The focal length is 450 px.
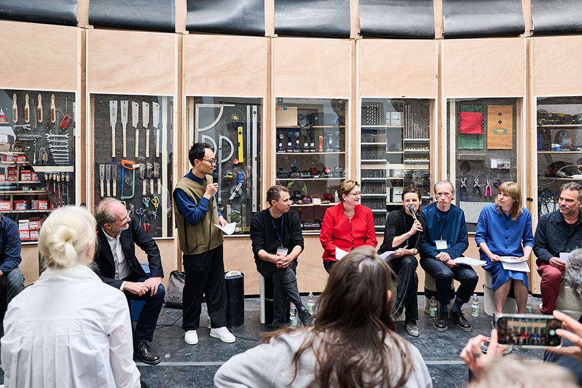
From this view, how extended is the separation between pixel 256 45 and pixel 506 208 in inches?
124

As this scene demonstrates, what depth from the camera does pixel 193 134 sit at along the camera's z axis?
5171 millimetres

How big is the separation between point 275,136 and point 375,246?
5.82 feet

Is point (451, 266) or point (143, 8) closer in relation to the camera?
point (451, 266)

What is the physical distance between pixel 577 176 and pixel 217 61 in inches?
174

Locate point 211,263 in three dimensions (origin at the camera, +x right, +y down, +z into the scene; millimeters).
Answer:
(-696, 601, 3887)

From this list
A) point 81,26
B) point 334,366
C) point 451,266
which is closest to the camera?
point 334,366

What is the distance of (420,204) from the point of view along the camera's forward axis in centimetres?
423

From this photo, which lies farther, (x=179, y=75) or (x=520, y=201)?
(x=179, y=75)

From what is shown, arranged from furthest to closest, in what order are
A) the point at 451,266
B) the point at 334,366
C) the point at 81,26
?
1. the point at 81,26
2. the point at 451,266
3. the point at 334,366

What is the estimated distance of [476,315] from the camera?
15.0 ft

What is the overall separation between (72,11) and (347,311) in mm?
4929

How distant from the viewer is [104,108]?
4.93 meters

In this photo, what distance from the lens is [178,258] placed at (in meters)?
5.15

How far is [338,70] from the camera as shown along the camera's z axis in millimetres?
5199

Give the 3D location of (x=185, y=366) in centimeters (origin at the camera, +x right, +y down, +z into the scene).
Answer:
(-78, 128, 334)

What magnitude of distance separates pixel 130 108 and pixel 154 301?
2448mm

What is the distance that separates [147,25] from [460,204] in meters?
4.22

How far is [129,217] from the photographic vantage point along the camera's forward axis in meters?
3.47

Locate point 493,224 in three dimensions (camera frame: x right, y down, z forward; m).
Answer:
(1.97, 0.29, 4.38)

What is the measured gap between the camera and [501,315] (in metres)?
1.26

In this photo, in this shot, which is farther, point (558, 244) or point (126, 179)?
point (126, 179)

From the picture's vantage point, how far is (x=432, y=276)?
422cm
